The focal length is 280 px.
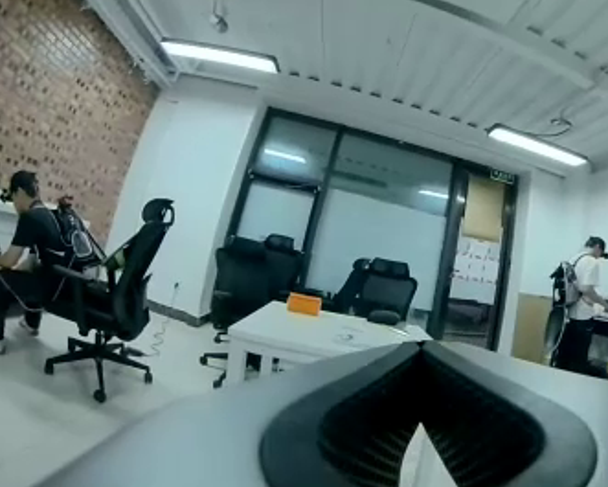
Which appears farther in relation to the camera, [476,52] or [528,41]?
[476,52]

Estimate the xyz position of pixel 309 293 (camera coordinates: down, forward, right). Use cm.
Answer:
(55.8, 321.9, 5.0)

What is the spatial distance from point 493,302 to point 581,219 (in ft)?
5.21

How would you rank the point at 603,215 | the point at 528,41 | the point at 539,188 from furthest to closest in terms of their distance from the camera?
the point at 539,188, the point at 603,215, the point at 528,41

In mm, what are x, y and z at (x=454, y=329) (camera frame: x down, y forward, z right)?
(1133, 3014, 1769)

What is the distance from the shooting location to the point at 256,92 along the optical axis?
123.23 inches

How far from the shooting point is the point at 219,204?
309.5 centimetres

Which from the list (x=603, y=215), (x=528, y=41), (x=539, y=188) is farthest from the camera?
(x=539, y=188)

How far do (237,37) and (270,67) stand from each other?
82.5 centimetres

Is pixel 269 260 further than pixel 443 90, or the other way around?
pixel 269 260

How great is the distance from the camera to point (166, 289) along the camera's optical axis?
123.17 inches

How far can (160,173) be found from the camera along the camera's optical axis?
3209mm

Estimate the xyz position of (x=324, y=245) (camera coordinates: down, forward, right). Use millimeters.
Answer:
(22, 3257, 226)

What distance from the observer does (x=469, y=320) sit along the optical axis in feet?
9.79

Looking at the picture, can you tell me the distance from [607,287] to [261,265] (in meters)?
3.67

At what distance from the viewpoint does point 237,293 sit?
7.918 ft

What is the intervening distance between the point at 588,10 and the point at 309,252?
11.073ft

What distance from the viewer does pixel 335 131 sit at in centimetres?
332.9

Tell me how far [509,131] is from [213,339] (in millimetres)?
3411

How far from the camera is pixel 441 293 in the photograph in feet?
9.86

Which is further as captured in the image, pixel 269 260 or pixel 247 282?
pixel 269 260

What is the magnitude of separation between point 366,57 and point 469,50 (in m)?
0.98

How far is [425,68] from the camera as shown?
2080 millimetres
